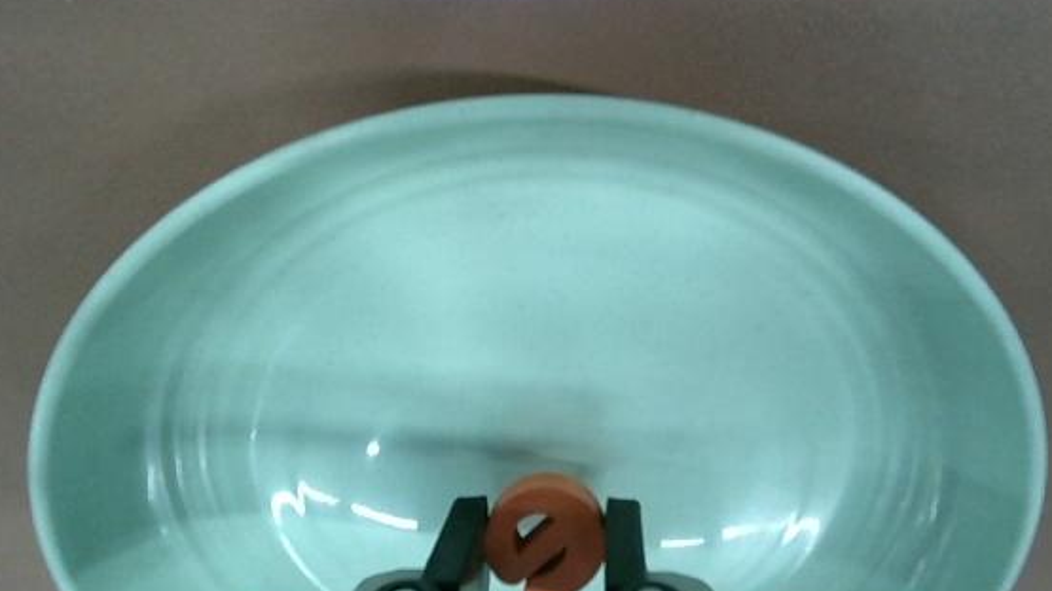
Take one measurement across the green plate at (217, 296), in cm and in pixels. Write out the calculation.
Actual span: about 17.2 cm
Edge pixels: (46, 371), (1039, 399)
Span in the image = sqrt((1039 - 46)^2 + (399 - 371)^2) = 993 px
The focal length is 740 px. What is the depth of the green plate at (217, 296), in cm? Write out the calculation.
Depth = focal length * actual span / span in the image = 740 * 17.2 / 993 = 12.8 cm
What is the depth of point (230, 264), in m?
0.128
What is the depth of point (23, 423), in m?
0.161
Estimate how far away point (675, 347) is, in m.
0.151
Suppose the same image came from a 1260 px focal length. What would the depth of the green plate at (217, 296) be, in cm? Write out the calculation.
Depth = focal length * actual span / span in the image = 1260 * 17.2 / 993 = 21.8 cm
